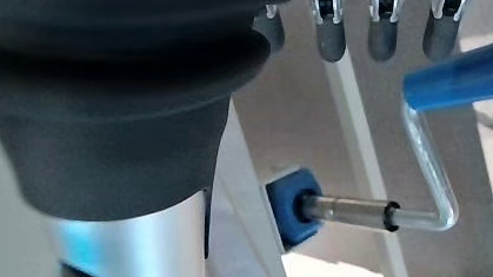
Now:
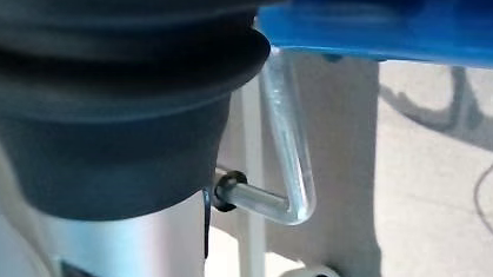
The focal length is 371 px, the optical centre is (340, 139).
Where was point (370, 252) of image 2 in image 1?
out of view
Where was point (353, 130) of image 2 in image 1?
[460, 152]
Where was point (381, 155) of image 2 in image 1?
out of view
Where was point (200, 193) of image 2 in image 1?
on the gripper
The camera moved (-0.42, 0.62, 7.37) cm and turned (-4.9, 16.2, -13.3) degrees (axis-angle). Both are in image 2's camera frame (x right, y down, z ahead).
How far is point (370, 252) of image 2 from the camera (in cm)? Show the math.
In image 1: out of view, so can't triangulate
Depth ≈ 63.6 cm
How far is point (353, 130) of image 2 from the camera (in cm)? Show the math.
In image 1: (460, 152)
Lens distortion: small
Without the rotation = (460, 152) rotated by (4.9, -16.2, 13.3) degrees = (350, 135)
Disparity in y = 135 - 130 = 5 px, too small to triangulate
Depth ≈ 60.9 cm
